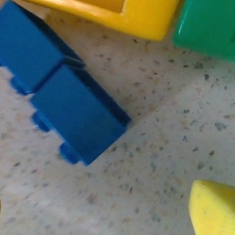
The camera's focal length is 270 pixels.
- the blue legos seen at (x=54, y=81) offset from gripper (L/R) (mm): 14 left
